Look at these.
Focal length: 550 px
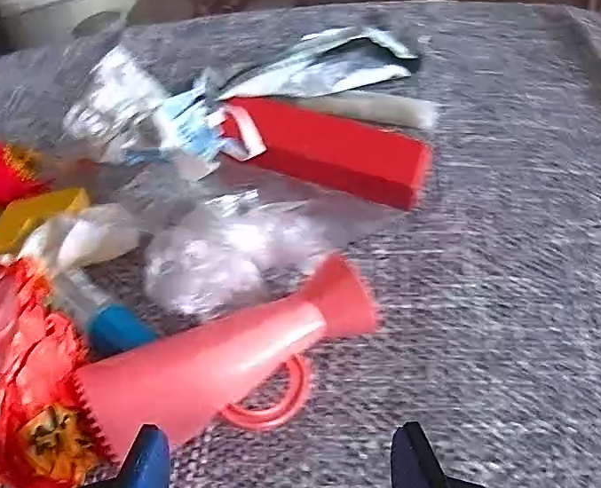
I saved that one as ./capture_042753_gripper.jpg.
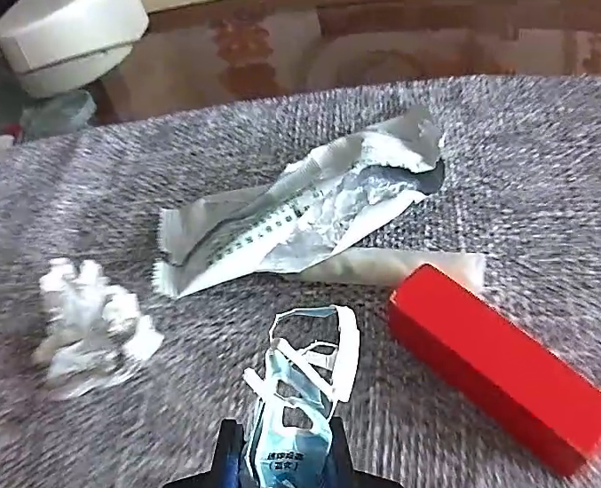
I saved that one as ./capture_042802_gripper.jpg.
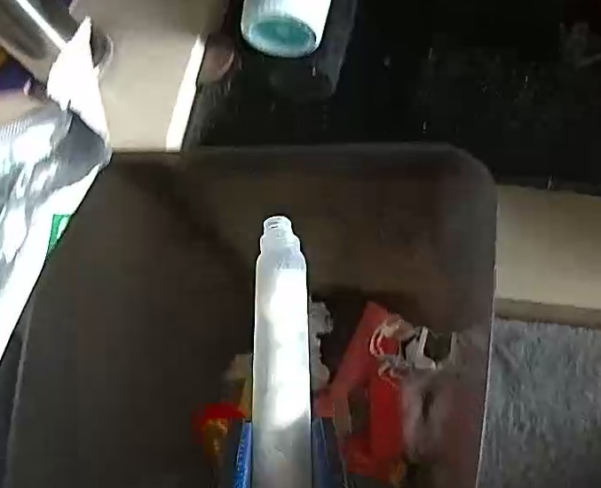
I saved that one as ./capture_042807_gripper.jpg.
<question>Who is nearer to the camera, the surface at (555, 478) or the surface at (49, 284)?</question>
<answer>the surface at (49, 284)</answer>
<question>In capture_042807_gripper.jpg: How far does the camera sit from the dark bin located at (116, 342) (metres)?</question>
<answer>0.211m</answer>
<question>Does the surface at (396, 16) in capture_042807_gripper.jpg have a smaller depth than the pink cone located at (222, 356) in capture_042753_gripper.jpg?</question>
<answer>no</answer>
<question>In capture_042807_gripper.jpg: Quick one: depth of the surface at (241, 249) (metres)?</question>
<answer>0.209m</answer>
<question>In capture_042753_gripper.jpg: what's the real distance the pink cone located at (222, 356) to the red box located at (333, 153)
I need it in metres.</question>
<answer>0.084m</answer>
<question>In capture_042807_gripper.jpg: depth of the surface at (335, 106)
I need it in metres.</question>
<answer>0.242m</answer>
